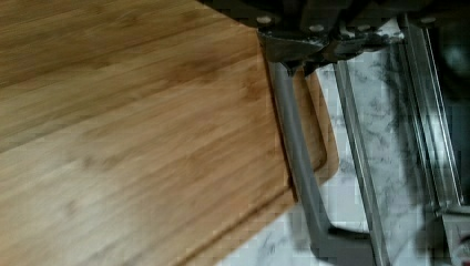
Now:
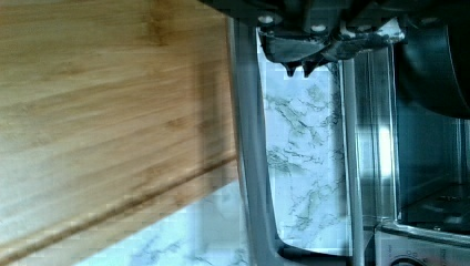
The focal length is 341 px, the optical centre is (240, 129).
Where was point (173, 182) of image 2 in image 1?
[279, 192]
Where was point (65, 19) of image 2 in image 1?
[202, 97]
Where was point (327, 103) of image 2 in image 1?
[387, 111]
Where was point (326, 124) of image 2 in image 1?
[389, 129]
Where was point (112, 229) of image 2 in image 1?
[246, 228]
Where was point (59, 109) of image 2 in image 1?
[206, 154]
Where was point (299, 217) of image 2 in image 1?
hidden
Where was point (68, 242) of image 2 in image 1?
[222, 238]
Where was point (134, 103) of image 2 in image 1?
[247, 142]
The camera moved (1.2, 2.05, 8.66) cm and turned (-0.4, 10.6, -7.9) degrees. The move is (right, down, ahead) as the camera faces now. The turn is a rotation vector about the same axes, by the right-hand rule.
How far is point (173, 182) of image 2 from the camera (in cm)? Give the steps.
Match in image 1: (279, 192)
Lens distortion: small
Without the rotation = (279, 192) rotated by (0.4, -10.6, 7.9) degrees = (207, 190)
Disparity in x = 207 − 173 = 34 px
Pixels from centre = 207 − 240 = -33 px
Depth = (focal length × move right − pixels from centre × move ahead) / disparity = (341 × 1.2 − (-33) × 8.66) / 34 = (409.2 − (-285.78)) / 34 = 694.98 / 34 = 20.4 cm
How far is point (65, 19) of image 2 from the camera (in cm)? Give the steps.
Match in image 1: (202, 97)
Lens distortion: small
Without the rotation = (202, 97) rotated by (0.4, -10.6, 7.9) degrees = (141, 84)
Disparity in x = 141 − 65 = 76 px
Pixels from centre = 141 − 240 = -99 px
Depth = (focal length × move right − pixels from centre × move ahead) / disparity = (341 × 1.2 − (-99) × 8.66) / 76 = (409.2 − (-857.34)) / 76 = 1266.54 / 76 = 16.7 cm
